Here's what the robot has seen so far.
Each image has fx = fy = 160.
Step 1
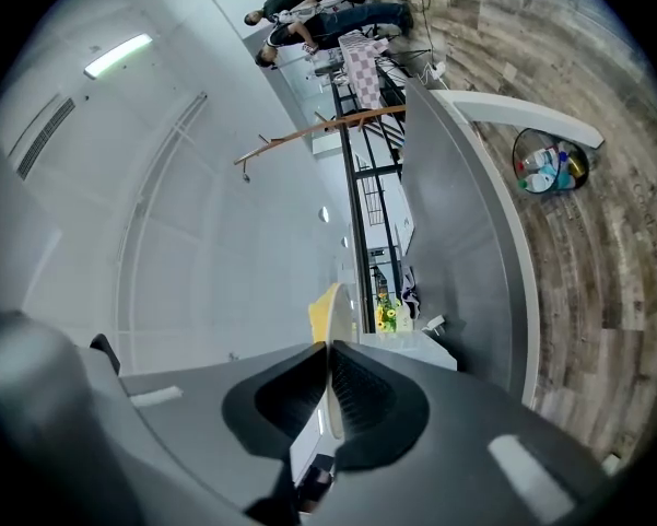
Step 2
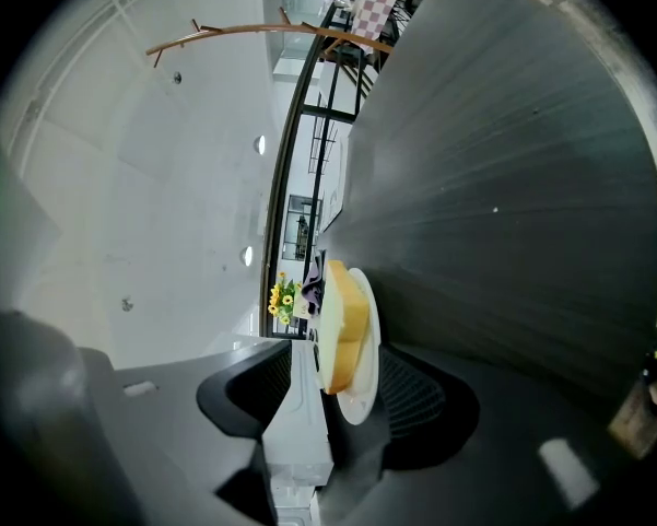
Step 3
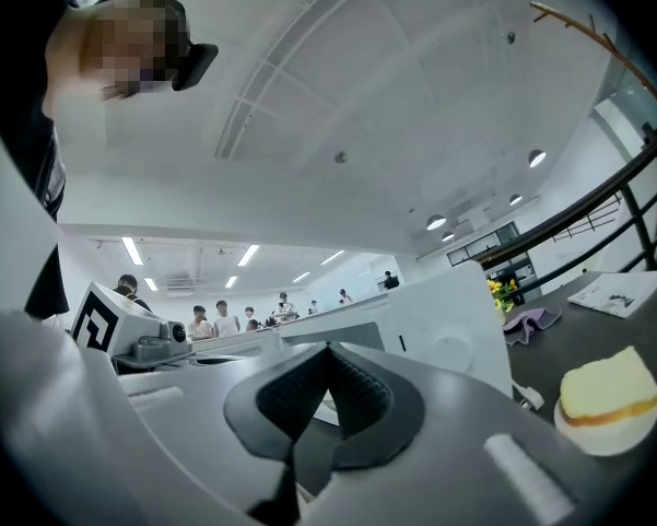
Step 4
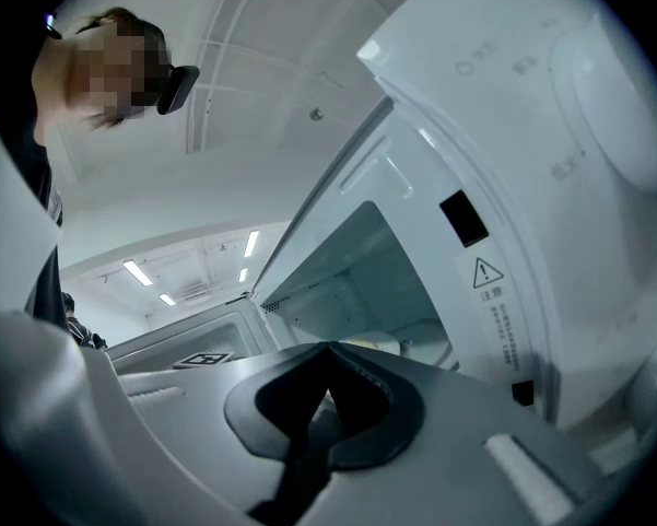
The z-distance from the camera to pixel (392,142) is seven centimetres.
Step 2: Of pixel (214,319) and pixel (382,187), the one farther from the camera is pixel (214,319).
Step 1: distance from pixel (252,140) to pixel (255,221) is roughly one hundred ninety-seven centimetres
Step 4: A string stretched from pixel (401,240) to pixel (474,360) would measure eight centimetres.
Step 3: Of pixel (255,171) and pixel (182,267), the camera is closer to pixel (255,171).
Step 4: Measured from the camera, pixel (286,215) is two hundred eighteen centimetres away.
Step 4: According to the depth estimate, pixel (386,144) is seven centimetres from the camera.
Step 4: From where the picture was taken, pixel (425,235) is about seven centimetres away.
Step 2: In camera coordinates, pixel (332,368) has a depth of thirteen centimetres.
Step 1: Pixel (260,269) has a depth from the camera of three hundred seventy-two centimetres.
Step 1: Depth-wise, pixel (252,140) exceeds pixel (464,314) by two hundred ninety-nine centimetres.
